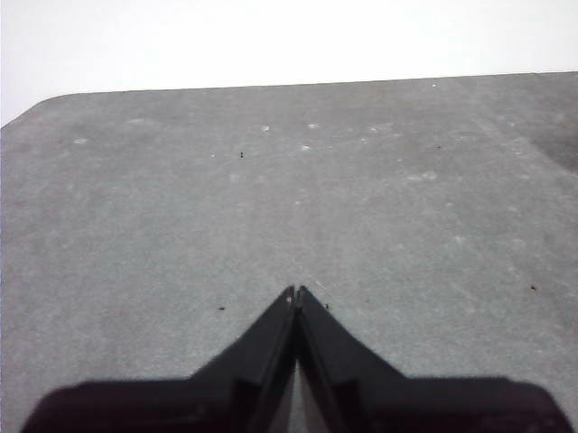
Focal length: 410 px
Q: Guess how far pixel (341,264) is from the lens. (Unit: centimeters)
A: 31.4 cm.
Q: What is the Euclidean distance between pixel (353,201) and pixel (460,184)? (Unit: centimeters)
A: 11.3 cm.
Q: How far is pixel (353,201) from where the picture was taken? (Unit: centimeters)
A: 39.0 cm.
Q: How much extra distance from the camera does pixel (160,74) have compared with pixel (41,397)? (Unit: centimeters)
A: 47.1 cm.
